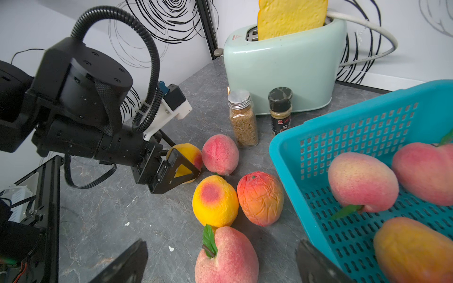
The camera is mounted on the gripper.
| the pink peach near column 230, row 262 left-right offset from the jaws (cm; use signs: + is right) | 0.9 |
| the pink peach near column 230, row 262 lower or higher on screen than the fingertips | lower |
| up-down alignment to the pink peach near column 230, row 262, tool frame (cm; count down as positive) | 10.5 |
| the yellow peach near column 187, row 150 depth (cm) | 32.2 |
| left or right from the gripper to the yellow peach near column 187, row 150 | left |
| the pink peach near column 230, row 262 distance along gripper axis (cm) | 3.9 |
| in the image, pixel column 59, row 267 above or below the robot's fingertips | below |
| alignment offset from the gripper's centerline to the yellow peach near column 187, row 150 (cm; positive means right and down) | -7.2, 7.2 |
